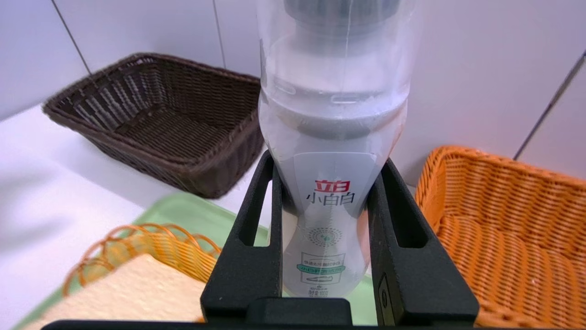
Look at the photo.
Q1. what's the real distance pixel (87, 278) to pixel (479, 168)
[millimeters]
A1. 428mm

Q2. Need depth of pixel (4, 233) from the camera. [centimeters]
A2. 37.0cm

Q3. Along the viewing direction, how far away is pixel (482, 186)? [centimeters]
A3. 34.6cm

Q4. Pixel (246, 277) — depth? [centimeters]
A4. 6.7cm

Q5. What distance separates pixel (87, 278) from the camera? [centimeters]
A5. 27.9cm

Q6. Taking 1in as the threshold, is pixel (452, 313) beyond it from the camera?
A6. yes

